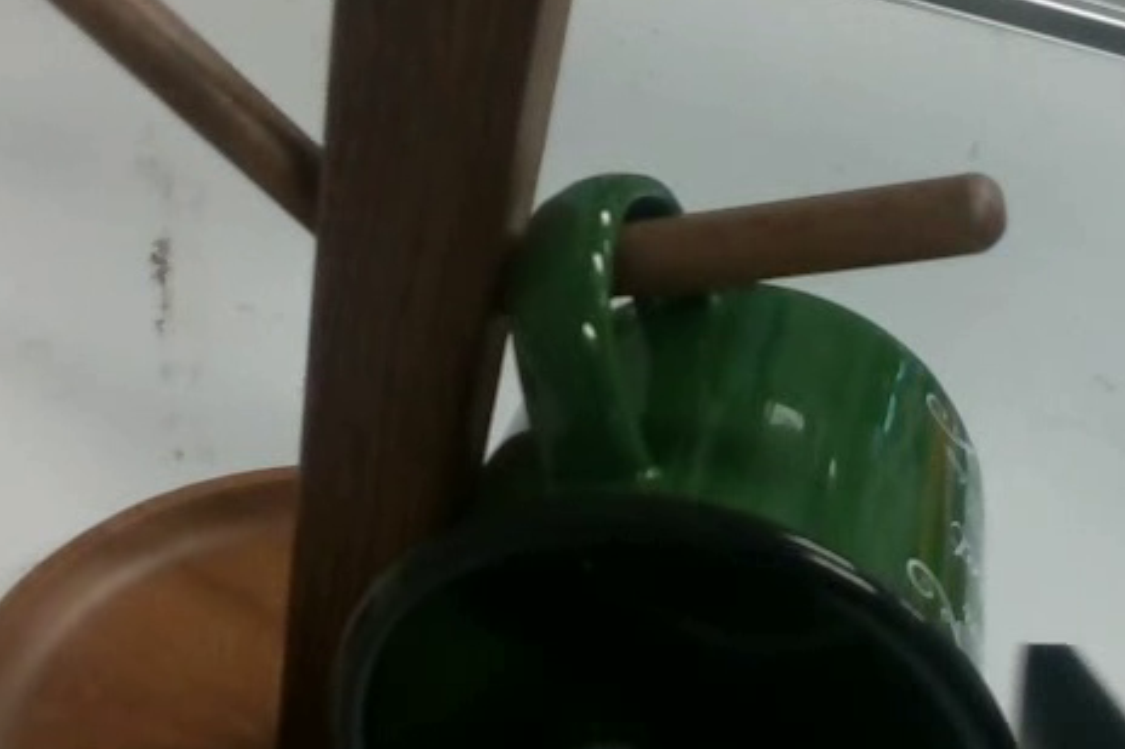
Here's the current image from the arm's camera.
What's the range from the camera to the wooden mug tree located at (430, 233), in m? Maybe 0.181 m.
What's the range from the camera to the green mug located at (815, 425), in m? Maybe 0.198 m.
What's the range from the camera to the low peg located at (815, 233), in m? Maybe 0.173 m.
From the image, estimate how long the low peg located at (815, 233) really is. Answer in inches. 1.9 in, roughly.
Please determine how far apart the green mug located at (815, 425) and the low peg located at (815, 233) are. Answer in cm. Around 3.4 cm, point to point.
